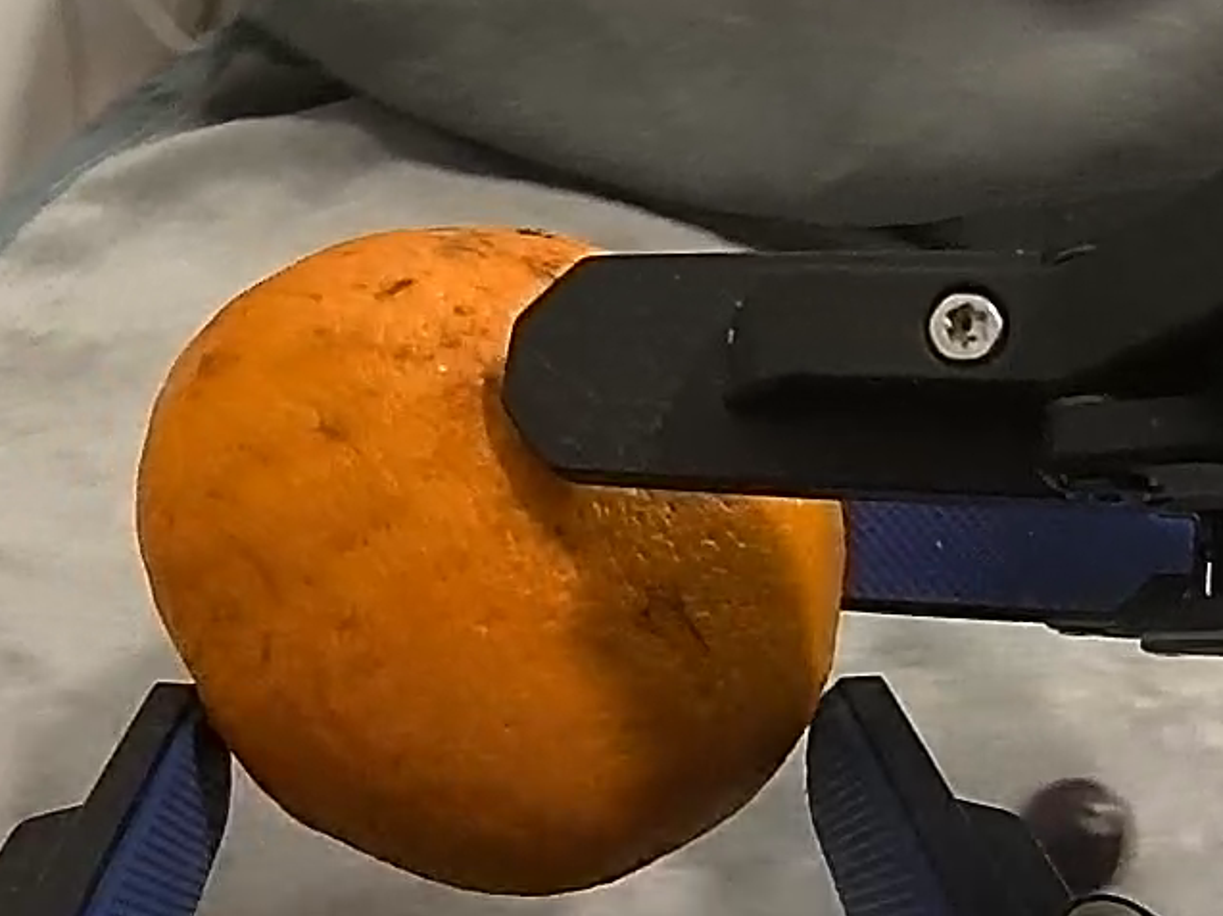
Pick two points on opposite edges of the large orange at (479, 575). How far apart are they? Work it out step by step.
Real size ≈ 6.7 cm
Edge pixels: (223, 309), (716, 821)
Apparent size = √((716 - 223)² + (821 - 309)²) = 711 px
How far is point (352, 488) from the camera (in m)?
0.099
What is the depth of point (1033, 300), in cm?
7.2
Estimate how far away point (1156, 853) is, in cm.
20.3
